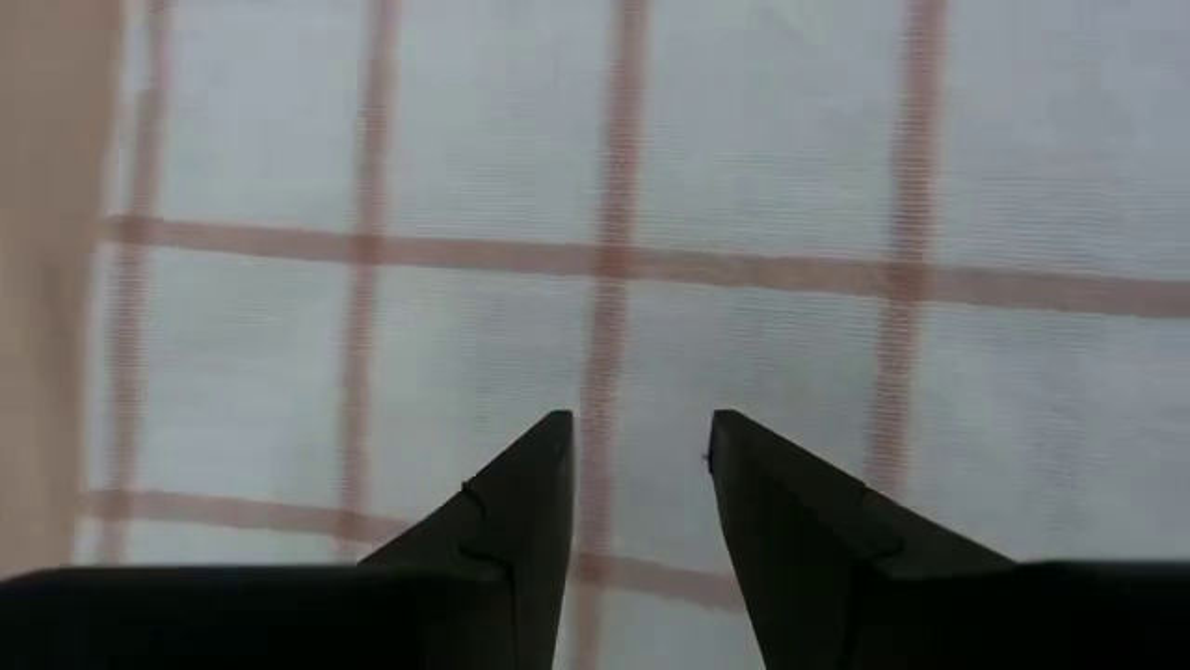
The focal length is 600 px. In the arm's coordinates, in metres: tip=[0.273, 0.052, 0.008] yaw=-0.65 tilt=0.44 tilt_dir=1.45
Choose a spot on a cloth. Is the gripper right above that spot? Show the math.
Cloth: at (642, 213)
Where the gripper would land: (661, 425)
Gap right in the image: about -0.004 m
Gap up in the image: about 0.045 m
Image right, in the arm's axes = (cos(yaw), sin(yaw)) = (cos(-0.65), sin(-0.65)) = (0.796, -0.605)
Image up, in the arm's axes = (-sin(yaw), cos(yaw)) = (0.605, 0.796)
Move = gap right * image right + gap up * image up = -0.004 * (0.796, -0.605) + 0.045 * (0.605, 0.796) = (0.024, 0.038) m
Target = tip + move = (0.273, 0.052) + (0.024, 0.038) = (0.297, 0.090) m
Distance to move = sqrt(0.024^2 + 0.038^2) = 0.045 m
Lined up (within 0.02 m)? 0.045 >= 0.02, so no
